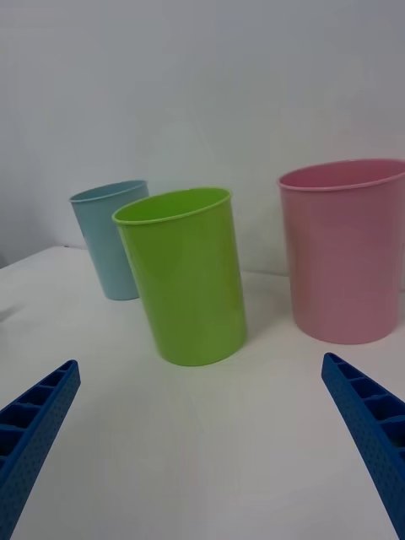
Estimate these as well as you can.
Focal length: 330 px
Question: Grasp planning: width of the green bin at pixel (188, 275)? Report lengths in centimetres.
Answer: 14.0 centimetres

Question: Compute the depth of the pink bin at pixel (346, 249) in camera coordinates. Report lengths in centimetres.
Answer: 37.1 centimetres

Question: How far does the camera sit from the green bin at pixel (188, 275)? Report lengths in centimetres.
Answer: 40.4 centimetres

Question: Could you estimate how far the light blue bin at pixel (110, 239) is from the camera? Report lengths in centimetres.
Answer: 62.5 centimetres

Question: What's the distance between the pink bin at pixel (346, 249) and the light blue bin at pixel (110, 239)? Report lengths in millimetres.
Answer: 420 millimetres

